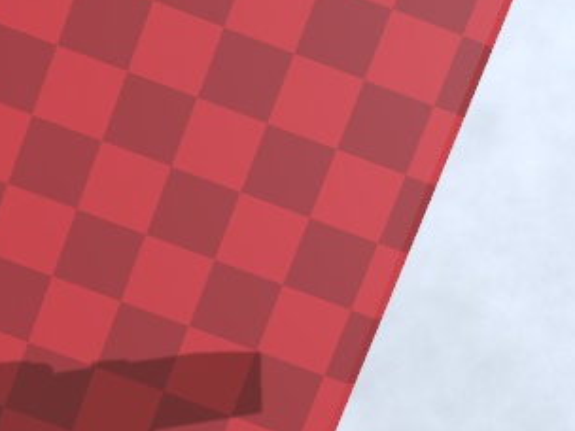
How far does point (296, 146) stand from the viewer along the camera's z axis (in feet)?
0.508

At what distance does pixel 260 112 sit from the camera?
0.153 meters

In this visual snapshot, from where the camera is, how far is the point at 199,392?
0.162 m

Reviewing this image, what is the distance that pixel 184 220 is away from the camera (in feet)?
0.510

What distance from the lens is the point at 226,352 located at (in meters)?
0.161
